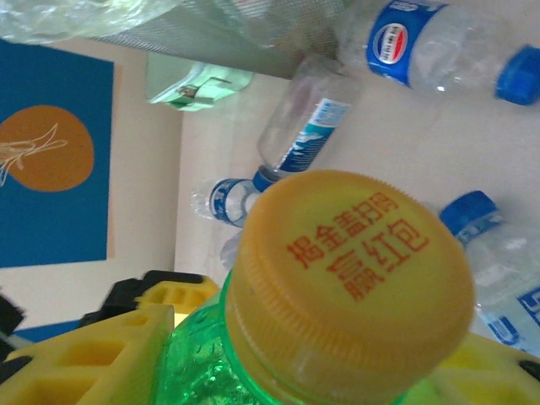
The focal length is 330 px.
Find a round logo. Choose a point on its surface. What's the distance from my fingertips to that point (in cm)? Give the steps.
Where the fingertips would meet: pixel (273, 321), depth: about 9.4 cm
Round logo: pixel (391, 38), depth: about 23.1 cm
Ahead = object depth - fingertip depth = 23.1 - 9.4 = 13.7 cm
Right of the fingertips: about 8.5 cm
Down from the fingertips: about -14.9 cm
Distance = sqrt(ahead^2 + right^2 + down^2) = sqrt(13.7^2 + 8.5^2 + (-14.9)^2) = 22.0 cm
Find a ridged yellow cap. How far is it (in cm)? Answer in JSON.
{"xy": [351, 293], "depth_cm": 4.8}
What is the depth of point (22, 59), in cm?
57.8
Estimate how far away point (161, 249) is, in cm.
76.5
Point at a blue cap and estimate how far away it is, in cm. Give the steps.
Position in the image: (518, 83)
Opposite edges: (518, 51), (518, 104)
Apparent size = 104 - 51 = 53 px
Physical size: about 2.9 cm
Depth = focal length * physical size / apparent size = 330 * 2.9 / 53 = 18.1 cm
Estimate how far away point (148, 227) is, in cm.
74.1
